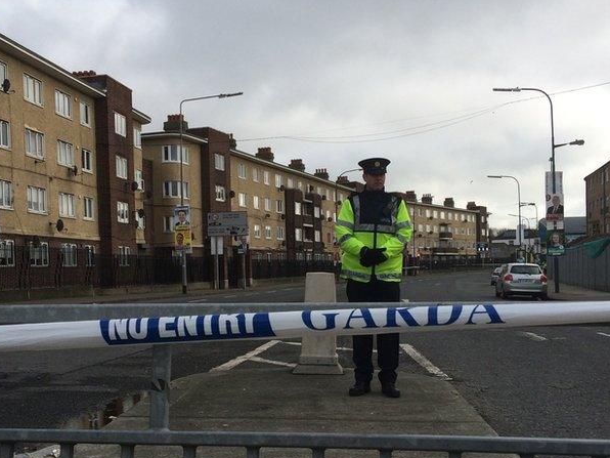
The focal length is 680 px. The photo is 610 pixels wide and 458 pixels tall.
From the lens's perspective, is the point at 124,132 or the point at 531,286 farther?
the point at 124,132

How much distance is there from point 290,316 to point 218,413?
333 centimetres

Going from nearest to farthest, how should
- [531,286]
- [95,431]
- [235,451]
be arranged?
1. [95,431]
2. [235,451]
3. [531,286]

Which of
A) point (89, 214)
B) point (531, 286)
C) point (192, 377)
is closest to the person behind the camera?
point (192, 377)

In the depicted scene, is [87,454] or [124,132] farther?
[124,132]

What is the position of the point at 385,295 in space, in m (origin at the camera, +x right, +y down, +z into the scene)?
(0.70, 0.58, 5.99)

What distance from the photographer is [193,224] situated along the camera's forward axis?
53.5 m

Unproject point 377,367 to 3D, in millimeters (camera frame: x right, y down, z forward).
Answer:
(843, 1630, 8066)

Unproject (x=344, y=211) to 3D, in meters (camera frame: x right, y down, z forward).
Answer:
(0.35, -0.16, 6.19)

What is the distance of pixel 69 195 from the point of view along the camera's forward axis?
3682 centimetres

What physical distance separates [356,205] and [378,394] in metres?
1.69

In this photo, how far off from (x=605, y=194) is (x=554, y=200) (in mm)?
38092

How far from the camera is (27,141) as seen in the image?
33252 millimetres

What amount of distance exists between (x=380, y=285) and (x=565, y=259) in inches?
1688

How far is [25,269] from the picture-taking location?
101 ft

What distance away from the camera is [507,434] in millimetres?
4898

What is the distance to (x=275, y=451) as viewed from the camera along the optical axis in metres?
4.27

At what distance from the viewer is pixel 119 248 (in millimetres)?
40921

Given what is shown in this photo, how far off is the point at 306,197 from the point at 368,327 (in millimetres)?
72380

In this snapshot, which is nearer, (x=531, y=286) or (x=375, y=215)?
(x=375, y=215)

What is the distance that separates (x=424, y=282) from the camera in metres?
53.3

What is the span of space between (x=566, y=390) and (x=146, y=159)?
156 ft

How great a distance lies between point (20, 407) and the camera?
5923 millimetres
